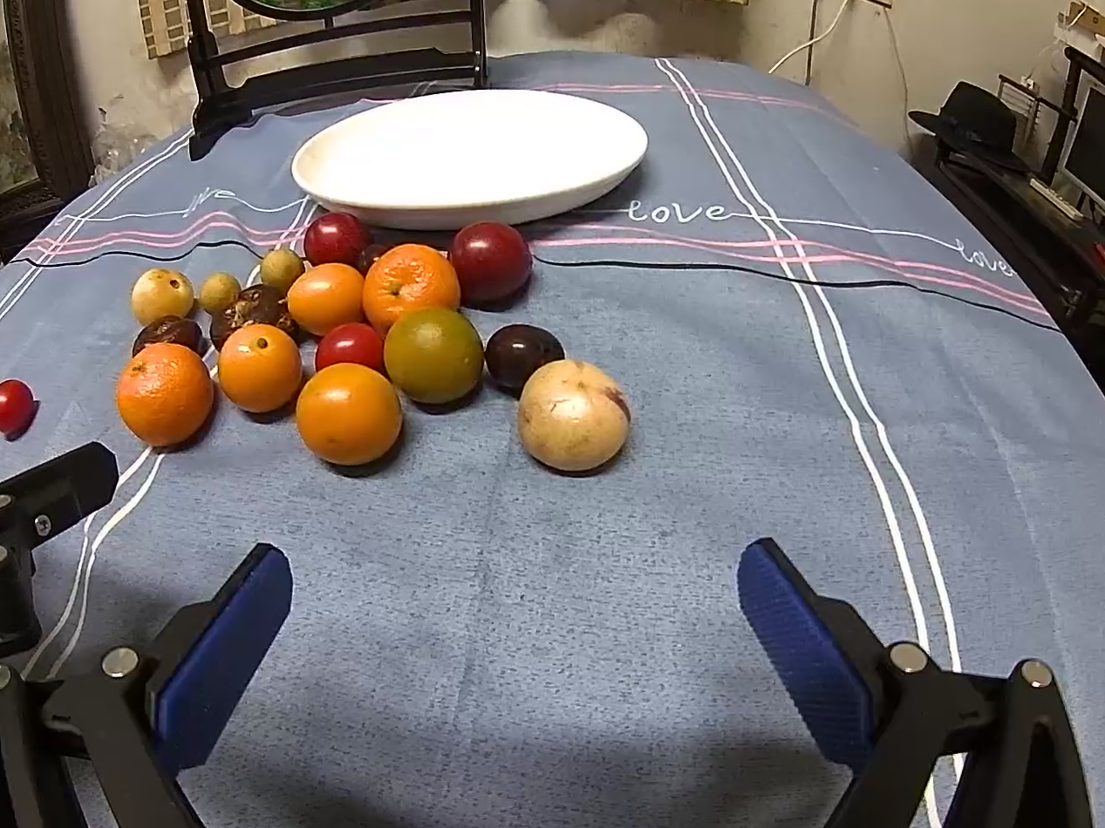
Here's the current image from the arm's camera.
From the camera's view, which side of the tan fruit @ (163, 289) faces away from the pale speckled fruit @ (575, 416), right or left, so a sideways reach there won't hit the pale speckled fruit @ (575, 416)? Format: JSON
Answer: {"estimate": "left"}
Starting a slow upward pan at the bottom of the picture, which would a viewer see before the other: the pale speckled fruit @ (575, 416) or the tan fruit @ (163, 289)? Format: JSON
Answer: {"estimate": "the pale speckled fruit"}
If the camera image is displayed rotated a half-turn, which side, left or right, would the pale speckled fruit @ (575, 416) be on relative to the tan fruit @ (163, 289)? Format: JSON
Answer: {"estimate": "left"}
